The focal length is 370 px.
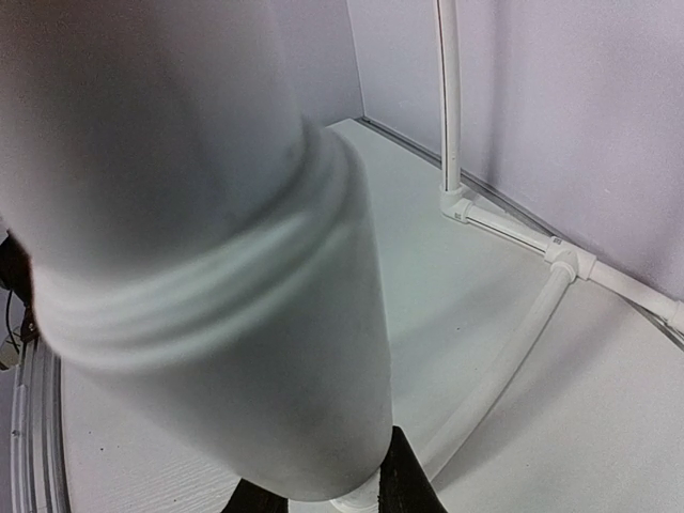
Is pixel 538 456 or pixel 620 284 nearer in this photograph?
pixel 538 456

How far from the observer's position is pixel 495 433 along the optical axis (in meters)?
0.30

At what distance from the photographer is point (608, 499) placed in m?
0.22

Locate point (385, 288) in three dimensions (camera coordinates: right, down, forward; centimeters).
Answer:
(6.2, 3.7, 44.8)

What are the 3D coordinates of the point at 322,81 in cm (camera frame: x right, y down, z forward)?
(-2.8, -40.2, 78.0)

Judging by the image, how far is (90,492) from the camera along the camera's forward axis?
296 mm

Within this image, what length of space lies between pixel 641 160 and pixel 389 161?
1.417ft

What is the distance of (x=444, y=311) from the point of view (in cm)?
40.7

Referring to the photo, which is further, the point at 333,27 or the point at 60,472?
the point at 333,27

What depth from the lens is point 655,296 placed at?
1.063ft

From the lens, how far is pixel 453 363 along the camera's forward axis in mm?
358

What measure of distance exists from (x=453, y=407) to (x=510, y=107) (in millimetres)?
414

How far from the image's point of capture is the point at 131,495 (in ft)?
0.97

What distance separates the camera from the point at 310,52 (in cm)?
72.3

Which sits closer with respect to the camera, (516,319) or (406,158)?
(516,319)

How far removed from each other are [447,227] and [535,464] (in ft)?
1.10

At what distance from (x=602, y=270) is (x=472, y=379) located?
22.2 centimetres
